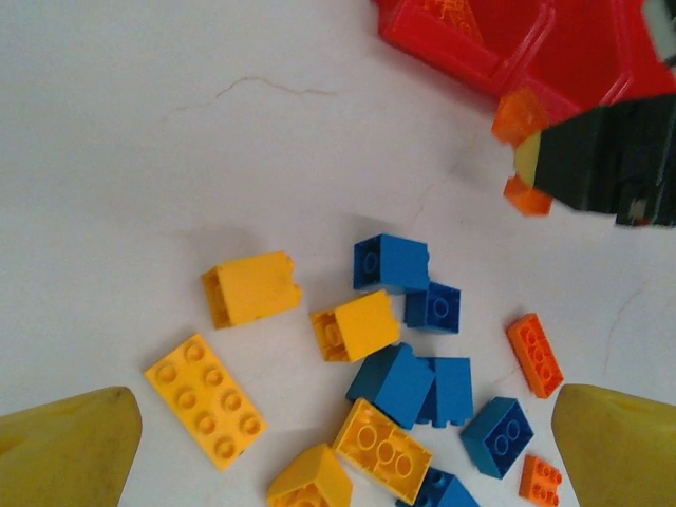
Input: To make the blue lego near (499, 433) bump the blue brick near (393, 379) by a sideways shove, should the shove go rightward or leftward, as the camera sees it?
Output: Leftward.
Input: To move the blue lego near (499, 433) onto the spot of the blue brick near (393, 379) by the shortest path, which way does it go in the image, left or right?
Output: Left.
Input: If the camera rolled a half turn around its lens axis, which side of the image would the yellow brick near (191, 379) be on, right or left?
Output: Right.
